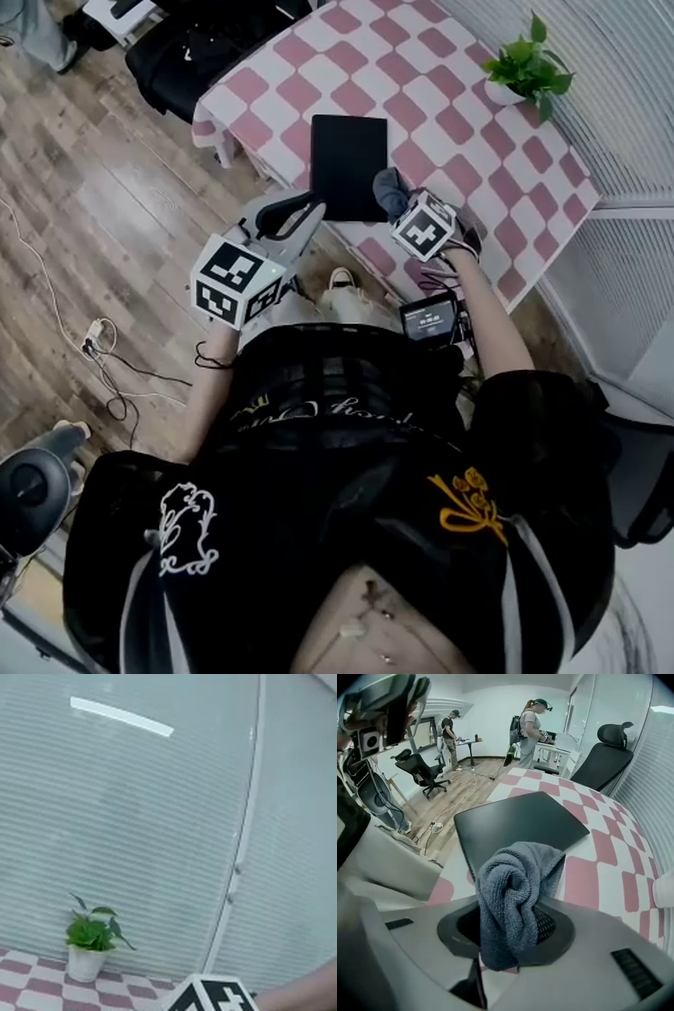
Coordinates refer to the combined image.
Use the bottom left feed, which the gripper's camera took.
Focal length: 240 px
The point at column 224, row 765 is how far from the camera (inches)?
Looks like 37 inches.
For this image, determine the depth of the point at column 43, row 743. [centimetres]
About 71 centimetres from the camera.
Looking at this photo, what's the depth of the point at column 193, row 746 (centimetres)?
Roughly 90 centimetres.
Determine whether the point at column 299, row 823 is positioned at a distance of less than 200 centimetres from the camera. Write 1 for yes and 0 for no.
1
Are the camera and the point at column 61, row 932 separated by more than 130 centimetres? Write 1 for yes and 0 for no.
0
